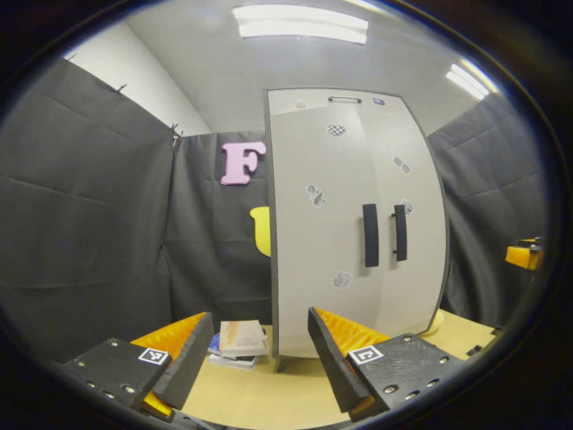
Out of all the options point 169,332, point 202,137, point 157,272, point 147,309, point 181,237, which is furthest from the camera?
point 202,137

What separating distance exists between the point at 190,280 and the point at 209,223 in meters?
0.451

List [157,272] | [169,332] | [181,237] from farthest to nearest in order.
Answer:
[181,237] → [157,272] → [169,332]

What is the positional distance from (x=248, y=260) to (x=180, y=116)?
225.6 cm

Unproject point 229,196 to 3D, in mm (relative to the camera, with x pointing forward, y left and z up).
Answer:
(1277, 393, 146)

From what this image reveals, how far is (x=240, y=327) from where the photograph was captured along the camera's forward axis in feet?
2.587

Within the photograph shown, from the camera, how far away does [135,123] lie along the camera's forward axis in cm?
81.4

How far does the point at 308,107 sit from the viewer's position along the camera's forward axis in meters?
0.642

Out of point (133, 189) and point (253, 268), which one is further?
point (253, 268)

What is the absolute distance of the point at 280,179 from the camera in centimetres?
57.9

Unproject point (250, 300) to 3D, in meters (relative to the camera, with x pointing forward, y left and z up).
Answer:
(1.131, 0.216, -0.639)

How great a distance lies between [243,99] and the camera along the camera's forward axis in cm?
244.1

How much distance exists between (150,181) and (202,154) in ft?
1.625

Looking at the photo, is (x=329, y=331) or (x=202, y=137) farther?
(x=202, y=137)

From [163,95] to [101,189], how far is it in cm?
179.2

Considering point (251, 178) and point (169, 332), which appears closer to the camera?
point (169, 332)

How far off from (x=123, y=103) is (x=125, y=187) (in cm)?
66.6

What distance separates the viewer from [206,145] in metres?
1.334

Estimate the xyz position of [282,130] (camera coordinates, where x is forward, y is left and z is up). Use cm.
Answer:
(60.1, 0.3, 33.0)

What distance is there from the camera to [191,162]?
4.168 feet

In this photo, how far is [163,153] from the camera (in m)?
1.144

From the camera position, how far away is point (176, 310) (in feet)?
3.149

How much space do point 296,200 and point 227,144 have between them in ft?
3.676
